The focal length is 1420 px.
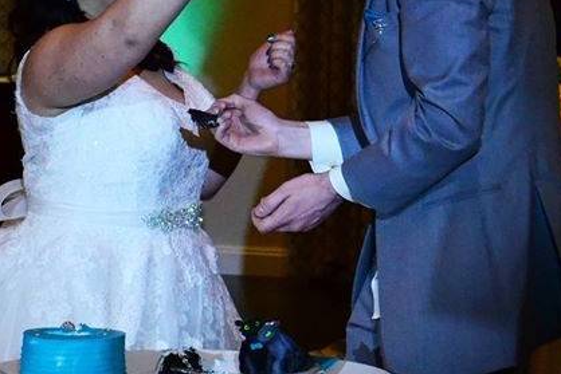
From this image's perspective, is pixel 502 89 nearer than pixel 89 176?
Yes

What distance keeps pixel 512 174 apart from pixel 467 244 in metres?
0.12

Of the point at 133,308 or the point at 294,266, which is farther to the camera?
the point at 294,266

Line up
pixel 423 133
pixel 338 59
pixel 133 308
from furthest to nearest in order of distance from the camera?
pixel 338 59
pixel 133 308
pixel 423 133

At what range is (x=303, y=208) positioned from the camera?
211 cm

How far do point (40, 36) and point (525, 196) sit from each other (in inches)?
51.9

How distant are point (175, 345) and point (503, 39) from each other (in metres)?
1.08

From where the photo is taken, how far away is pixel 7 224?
10.4 feet

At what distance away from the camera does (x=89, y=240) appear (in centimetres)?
283

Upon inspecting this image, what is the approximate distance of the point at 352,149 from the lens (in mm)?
2198

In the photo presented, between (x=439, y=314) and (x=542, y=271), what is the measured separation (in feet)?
0.61

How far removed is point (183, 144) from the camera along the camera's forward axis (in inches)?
113

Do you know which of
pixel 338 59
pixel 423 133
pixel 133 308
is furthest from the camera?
pixel 338 59

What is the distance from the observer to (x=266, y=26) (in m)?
8.18

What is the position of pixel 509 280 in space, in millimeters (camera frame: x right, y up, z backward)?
(329, -135, -2045)

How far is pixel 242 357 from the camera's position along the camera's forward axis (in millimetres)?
2033

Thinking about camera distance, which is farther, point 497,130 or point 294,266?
point 294,266

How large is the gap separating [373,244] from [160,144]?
0.73 meters

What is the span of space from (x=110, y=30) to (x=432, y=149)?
2.58 feet

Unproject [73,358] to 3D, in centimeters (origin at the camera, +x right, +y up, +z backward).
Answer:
(-27, -22, -183)

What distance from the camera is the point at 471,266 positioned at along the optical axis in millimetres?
2037

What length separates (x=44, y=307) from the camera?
9.11ft

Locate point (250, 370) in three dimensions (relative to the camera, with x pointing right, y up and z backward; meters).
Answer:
(-0.04, -0.26, -2.02)
